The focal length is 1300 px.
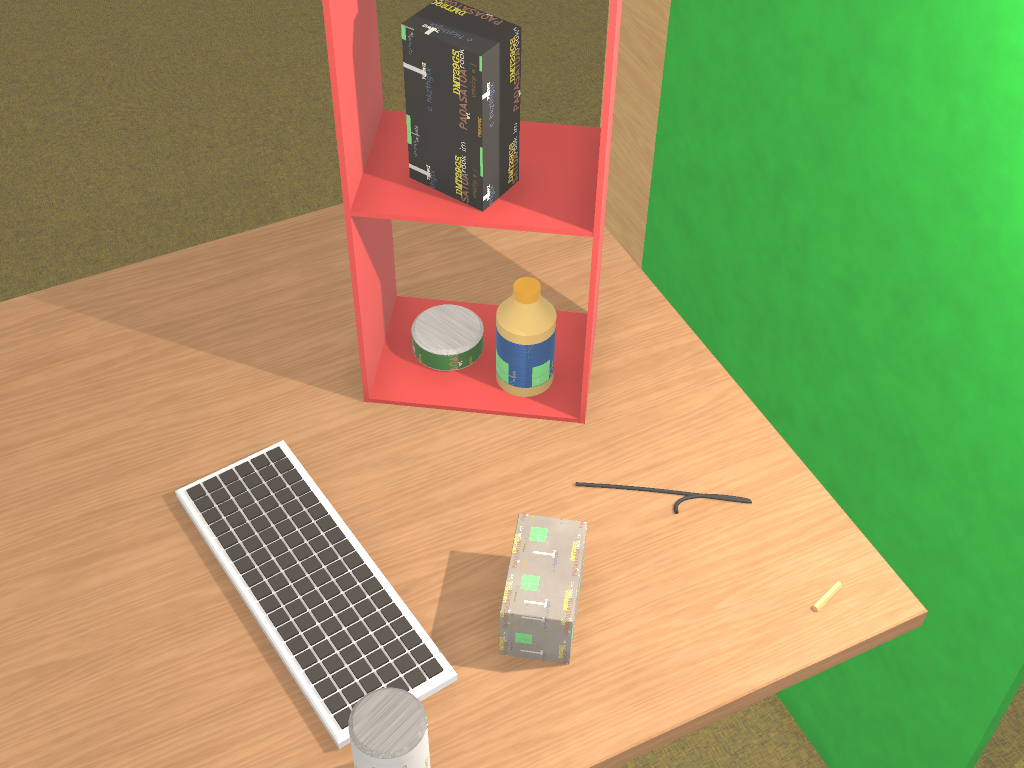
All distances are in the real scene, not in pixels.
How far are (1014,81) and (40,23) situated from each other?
304.6cm

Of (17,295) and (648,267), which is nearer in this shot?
(648,267)

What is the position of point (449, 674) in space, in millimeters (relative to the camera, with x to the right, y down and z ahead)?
(-60, 278, 1247)

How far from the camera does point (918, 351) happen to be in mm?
1539

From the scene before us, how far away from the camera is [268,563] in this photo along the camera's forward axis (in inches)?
52.37

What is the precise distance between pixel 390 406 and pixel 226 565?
0.280 meters

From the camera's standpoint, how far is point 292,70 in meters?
3.474

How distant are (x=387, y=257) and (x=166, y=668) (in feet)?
1.763

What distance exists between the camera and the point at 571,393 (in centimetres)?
151.3

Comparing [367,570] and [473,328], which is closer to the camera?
[367,570]

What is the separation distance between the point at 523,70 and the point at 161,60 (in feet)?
3.189

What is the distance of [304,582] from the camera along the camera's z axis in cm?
131.5

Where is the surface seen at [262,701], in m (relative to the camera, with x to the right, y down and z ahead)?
(-0.237, 0.302, 1.241)

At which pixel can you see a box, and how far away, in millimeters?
(542, 588), 1242 millimeters

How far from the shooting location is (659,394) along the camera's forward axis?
1.522m

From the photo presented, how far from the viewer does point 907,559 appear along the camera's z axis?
1703mm

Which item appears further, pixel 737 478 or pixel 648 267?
pixel 648 267

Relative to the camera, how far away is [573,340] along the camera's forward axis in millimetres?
1574
